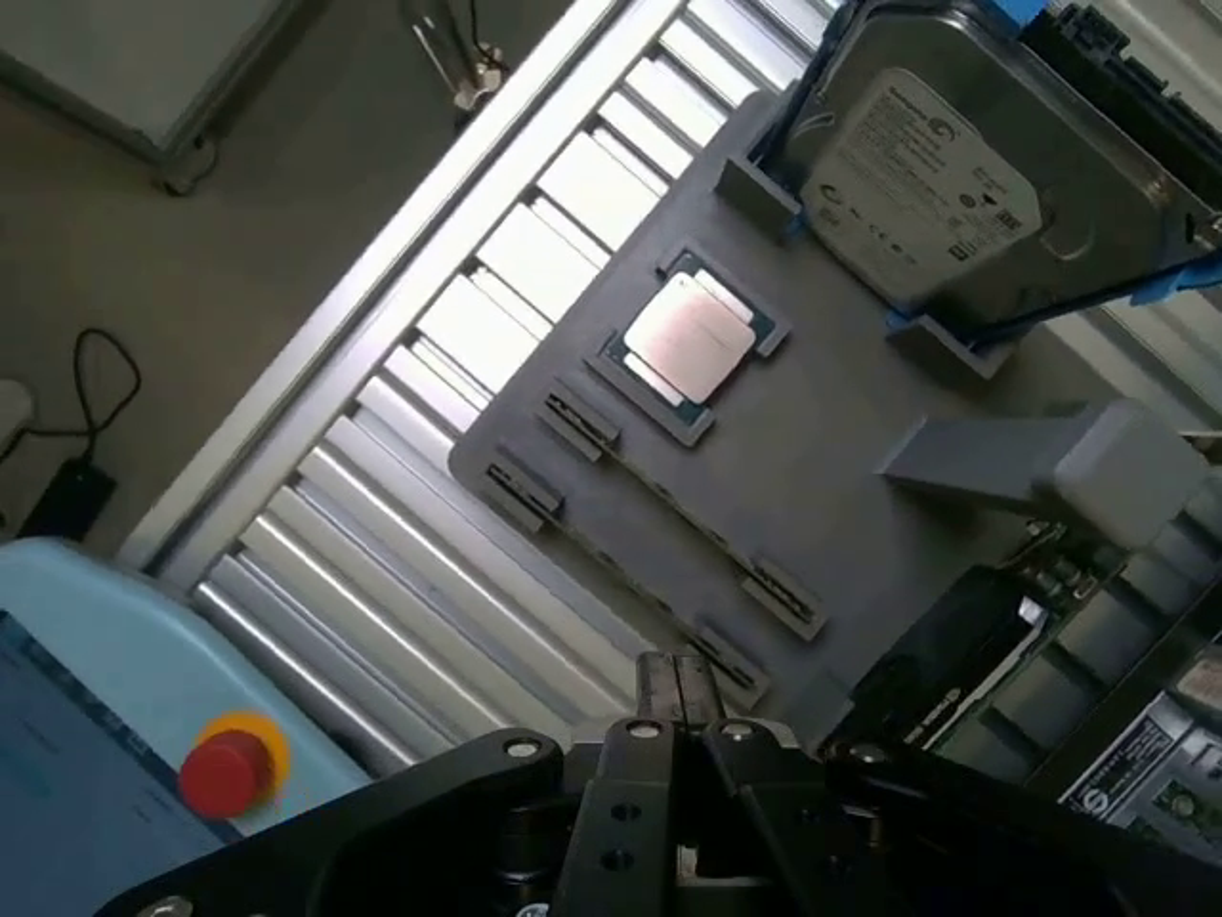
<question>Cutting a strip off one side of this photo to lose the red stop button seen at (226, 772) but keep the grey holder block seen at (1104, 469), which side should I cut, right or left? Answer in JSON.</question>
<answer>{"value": "left"}</answer>
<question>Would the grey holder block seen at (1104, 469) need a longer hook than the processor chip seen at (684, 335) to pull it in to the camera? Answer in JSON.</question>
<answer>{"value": "no"}</answer>
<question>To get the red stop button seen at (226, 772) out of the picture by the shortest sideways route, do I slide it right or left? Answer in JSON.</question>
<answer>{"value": "left"}</answer>
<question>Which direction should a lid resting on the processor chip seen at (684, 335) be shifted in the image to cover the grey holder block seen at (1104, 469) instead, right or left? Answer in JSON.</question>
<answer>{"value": "right"}</answer>
